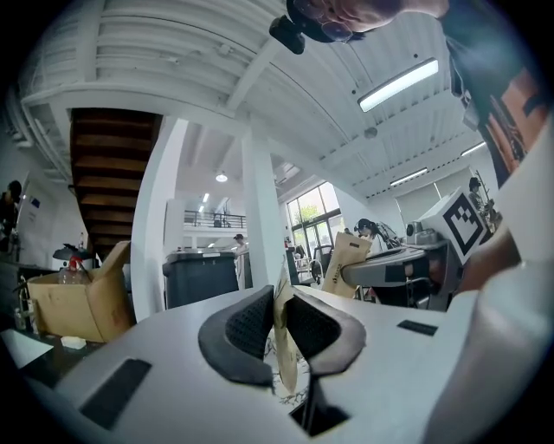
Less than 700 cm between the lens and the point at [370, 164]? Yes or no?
Yes
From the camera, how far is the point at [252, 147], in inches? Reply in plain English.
From the lens, the point at [252, 147] is about 46.4 in away.
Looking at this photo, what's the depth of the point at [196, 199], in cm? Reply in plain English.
The point at [196, 199] sits 611.4 cm from the camera.
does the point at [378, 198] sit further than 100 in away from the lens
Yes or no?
Yes
